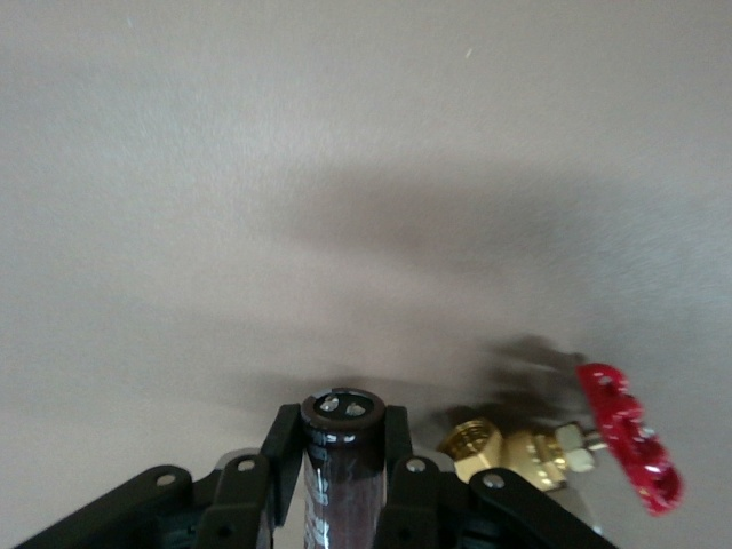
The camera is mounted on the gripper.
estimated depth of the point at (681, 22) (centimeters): 15.3
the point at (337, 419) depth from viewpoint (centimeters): 14.5
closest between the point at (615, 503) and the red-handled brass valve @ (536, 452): red-handled brass valve @ (536, 452)
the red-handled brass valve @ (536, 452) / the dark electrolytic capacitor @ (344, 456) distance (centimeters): 7.1
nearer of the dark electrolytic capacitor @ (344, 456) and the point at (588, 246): dark electrolytic capacitor @ (344, 456)
